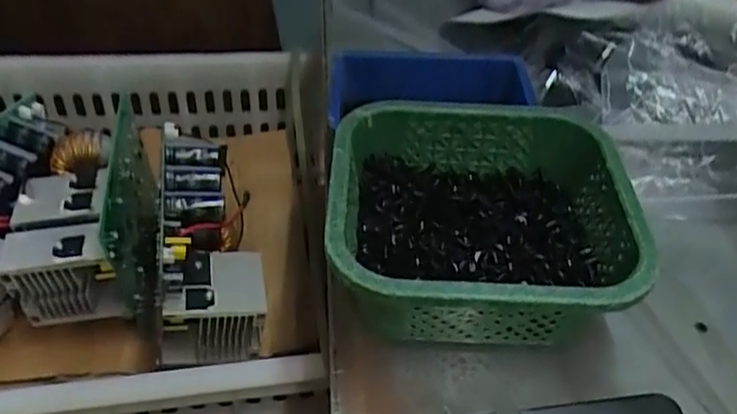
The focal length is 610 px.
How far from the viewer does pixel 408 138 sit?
15.99 inches

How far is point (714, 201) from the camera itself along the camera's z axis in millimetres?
427

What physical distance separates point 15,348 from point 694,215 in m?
0.51

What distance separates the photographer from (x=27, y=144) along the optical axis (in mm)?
480

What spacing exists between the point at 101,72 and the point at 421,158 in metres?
0.50

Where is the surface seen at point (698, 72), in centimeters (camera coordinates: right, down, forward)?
(22.3, -9.1, 41.4)

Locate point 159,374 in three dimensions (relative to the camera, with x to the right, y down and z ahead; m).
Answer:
(-0.143, 0.115, 0.419)

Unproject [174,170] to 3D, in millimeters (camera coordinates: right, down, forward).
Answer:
(-147, -28, 464)

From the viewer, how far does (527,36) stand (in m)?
0.52

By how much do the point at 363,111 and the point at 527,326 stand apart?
16.3 cm

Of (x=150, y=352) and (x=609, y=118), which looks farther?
(x=150, y=352)

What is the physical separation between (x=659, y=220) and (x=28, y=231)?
0.44m

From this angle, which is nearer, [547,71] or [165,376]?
[165,376]

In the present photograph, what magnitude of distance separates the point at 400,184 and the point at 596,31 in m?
0.20

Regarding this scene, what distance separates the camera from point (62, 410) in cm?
41.1

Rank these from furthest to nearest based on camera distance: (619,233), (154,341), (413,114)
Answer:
(154,341), (413,114), (619,233)

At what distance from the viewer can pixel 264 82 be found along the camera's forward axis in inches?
30.10

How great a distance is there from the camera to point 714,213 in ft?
1.40

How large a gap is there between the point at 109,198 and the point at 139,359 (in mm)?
128

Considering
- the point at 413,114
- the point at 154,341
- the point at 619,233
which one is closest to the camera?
the point at 619,233

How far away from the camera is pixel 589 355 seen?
1.142ft

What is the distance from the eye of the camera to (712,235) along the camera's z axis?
42.8cm

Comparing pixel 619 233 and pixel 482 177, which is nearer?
pixel 619 233
